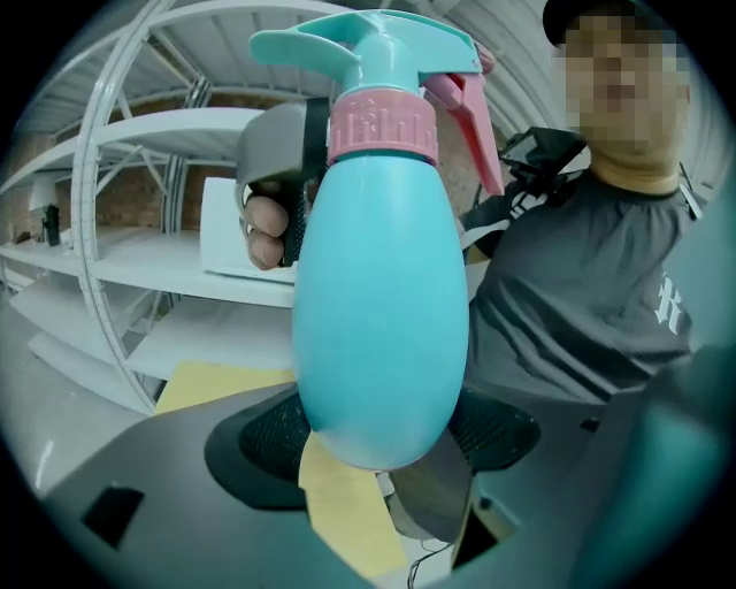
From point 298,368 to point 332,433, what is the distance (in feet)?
0.105

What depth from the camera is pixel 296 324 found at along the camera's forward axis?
0.061 metres

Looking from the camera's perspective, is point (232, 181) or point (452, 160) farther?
point (452, 160)

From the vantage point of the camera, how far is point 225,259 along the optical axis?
1.198 ft

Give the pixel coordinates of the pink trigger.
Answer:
[465,109]

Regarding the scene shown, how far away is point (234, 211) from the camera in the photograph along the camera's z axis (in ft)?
1.065

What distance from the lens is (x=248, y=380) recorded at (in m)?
0.449

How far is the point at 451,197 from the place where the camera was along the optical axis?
45.03 inches

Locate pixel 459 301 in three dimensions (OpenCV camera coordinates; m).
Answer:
(0.027, 0.002, 0.053)

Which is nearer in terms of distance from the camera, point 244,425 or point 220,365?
point 244,425

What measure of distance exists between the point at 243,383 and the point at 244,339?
14.84 inches

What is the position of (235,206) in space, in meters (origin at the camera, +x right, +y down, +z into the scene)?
(-0.329, -0.209, 0.321)

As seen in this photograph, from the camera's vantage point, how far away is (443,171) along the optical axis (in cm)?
104.2

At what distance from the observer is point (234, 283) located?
390 millimetres

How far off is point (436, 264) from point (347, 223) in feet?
0.087

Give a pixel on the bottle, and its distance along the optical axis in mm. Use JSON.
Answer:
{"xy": [380, 323], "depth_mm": 47}

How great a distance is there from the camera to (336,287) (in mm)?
48

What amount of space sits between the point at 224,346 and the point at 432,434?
36.83 inches
